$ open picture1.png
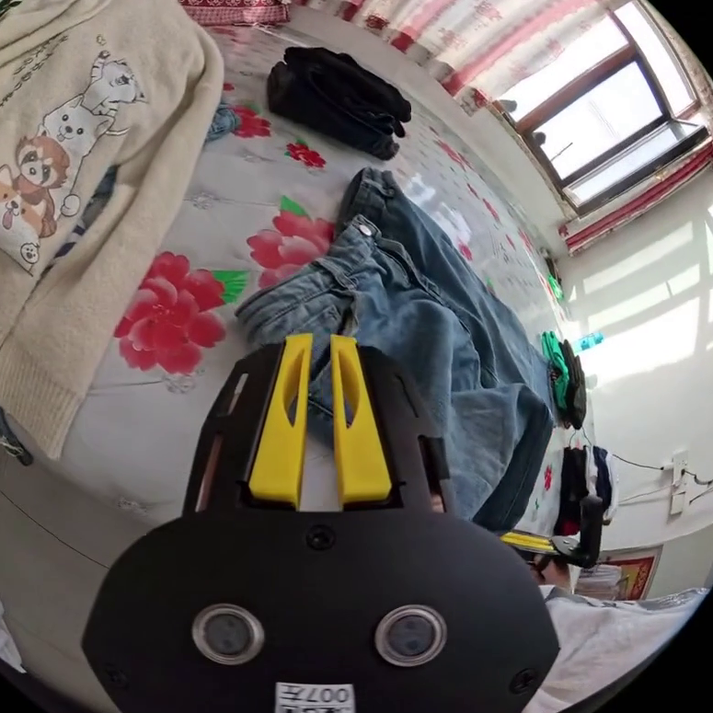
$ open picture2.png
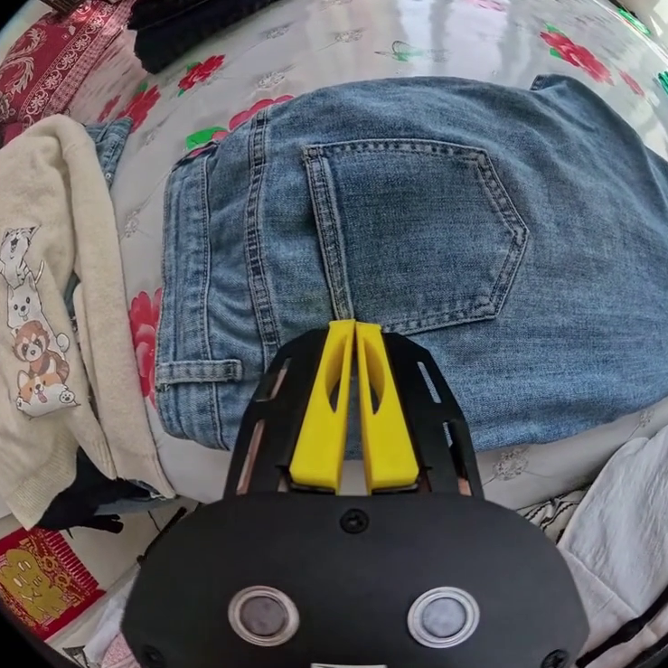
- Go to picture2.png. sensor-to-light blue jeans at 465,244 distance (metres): 0.143
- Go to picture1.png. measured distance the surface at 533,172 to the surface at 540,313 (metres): 1.107
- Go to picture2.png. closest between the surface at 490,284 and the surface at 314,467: surface at 314,467
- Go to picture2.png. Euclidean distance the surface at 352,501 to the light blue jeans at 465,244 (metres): 0.155
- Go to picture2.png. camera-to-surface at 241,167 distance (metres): 0.147
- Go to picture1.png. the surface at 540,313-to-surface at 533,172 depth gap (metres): 0.224
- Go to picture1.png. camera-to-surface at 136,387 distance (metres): 0.169
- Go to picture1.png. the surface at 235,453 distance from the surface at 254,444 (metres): 0.006
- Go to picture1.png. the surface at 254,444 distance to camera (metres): 0.070
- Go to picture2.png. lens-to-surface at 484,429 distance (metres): 0.137
